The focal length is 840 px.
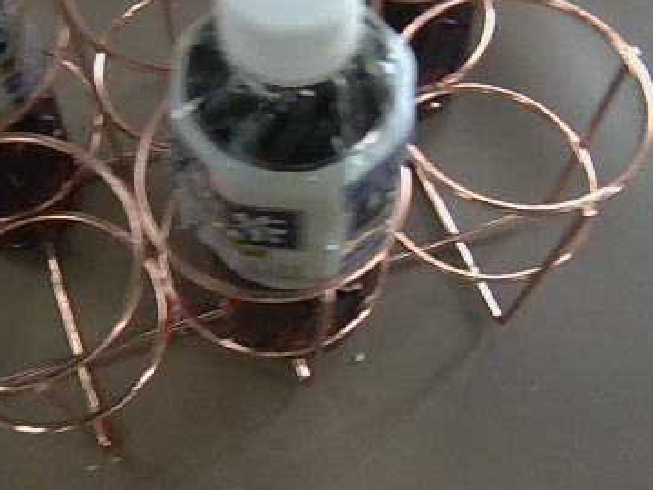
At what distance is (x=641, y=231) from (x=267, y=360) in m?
0.195

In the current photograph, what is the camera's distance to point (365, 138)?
0.774 feet

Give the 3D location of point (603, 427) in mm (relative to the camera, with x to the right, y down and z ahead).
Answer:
(121, 80, 383)

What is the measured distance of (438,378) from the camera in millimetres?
388

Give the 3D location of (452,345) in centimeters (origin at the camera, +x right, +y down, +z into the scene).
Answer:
(5.8, 4.6, 39.5)

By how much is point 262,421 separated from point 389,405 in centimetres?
5.7

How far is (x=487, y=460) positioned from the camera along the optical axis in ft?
1.223

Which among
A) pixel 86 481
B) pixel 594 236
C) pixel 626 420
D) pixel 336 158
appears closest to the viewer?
pixel 336 158

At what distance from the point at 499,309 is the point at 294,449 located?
0.386ft

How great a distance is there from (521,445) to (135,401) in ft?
0.563

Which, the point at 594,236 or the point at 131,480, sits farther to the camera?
the point at 594,236

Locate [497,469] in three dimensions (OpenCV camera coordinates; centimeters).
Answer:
(7.3, 9.7, 37.1)

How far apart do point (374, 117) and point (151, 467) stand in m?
0.203

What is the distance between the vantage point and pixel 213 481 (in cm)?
36.0

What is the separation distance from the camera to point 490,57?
48.3 cm

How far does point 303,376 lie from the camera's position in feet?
1.252

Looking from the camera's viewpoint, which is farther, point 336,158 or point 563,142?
point 563,142

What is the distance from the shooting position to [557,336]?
40.1cm

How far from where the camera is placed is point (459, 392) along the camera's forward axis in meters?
0.385

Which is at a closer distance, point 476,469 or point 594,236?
point 476,469

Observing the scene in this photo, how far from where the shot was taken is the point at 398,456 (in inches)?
14.58

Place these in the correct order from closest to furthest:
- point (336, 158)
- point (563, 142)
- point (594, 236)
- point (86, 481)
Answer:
point (336, 158) < point (86, 481) < point (594, 236) < point (563, 142)

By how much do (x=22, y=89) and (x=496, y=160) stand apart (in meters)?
0.241
